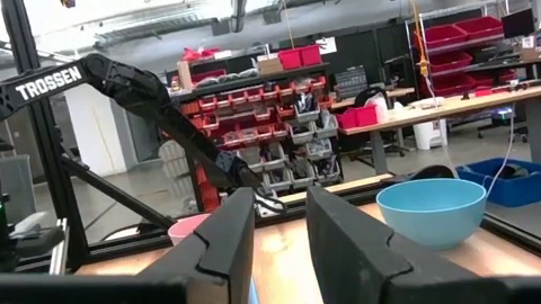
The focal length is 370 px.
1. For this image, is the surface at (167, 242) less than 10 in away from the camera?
no
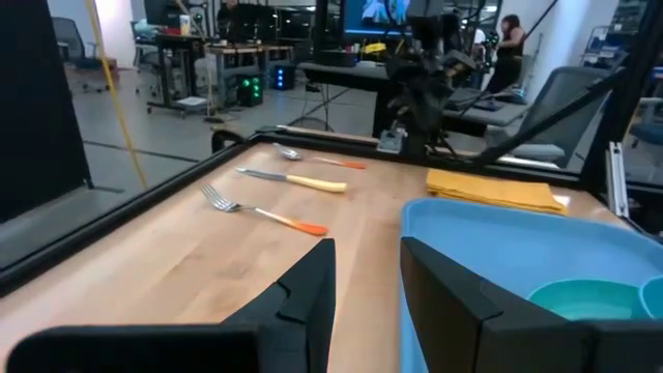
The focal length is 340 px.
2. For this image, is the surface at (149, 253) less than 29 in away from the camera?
yes
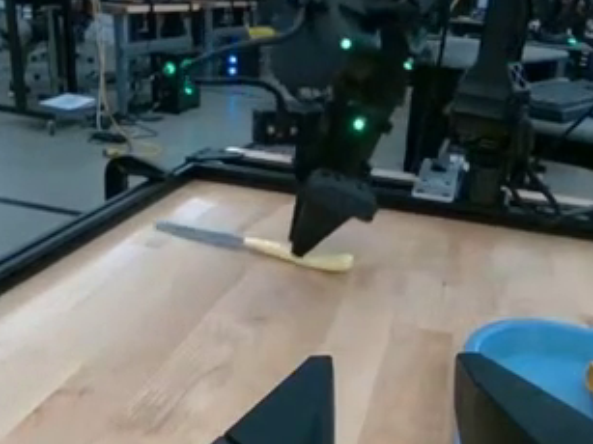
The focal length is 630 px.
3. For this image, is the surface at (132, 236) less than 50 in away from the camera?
yes
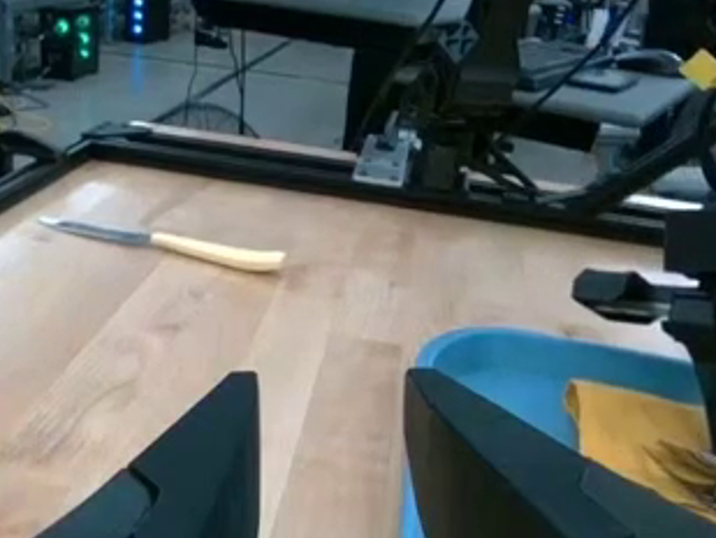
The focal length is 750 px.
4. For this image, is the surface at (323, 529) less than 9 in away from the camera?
no
